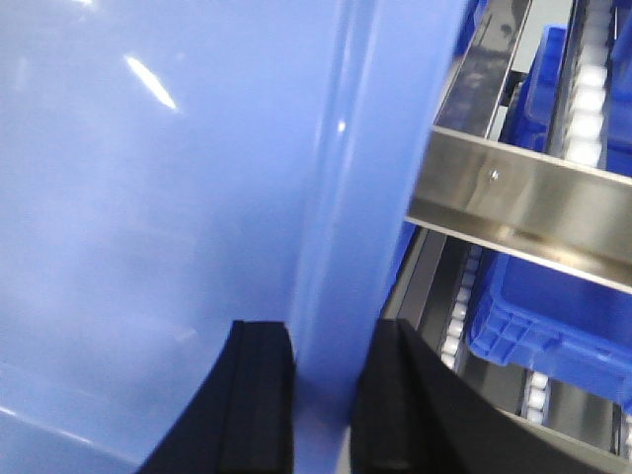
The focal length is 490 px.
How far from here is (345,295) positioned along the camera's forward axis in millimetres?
96

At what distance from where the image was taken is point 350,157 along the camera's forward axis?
0.091 meters

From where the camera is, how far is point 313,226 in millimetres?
131

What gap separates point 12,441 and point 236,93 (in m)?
0.171

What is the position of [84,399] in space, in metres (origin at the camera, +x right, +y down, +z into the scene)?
(-0.091, 0.070, 0.194)

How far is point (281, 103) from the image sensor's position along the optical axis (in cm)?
14.1

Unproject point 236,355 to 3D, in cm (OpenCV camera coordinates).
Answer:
(-1.6, 2.7, 9.6)

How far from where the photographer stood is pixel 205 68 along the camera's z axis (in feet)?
0.469

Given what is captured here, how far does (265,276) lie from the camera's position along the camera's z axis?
0.503ft

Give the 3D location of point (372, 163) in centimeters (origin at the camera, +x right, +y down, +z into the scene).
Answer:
(1.1, -1.1, 9.0)

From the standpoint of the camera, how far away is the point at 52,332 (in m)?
0.186

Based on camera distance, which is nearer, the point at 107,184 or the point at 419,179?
the point at 107,184

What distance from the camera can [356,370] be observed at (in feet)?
0.325

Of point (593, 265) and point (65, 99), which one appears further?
point (593, 265)

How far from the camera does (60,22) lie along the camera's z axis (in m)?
0.149

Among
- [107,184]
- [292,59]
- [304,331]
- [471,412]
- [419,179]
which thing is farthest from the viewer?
[419,179]

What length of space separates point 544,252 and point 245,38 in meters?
0.293

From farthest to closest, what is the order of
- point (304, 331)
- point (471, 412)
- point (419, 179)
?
point (419, 179) → point (304, 331) → point (471, 412)

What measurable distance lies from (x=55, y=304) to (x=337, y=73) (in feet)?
0.439

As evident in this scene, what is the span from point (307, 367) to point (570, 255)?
12.16 inches

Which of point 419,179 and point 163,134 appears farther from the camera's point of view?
point 419,179

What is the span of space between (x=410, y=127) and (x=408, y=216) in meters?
0.273

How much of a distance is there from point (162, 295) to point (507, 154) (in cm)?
23.8
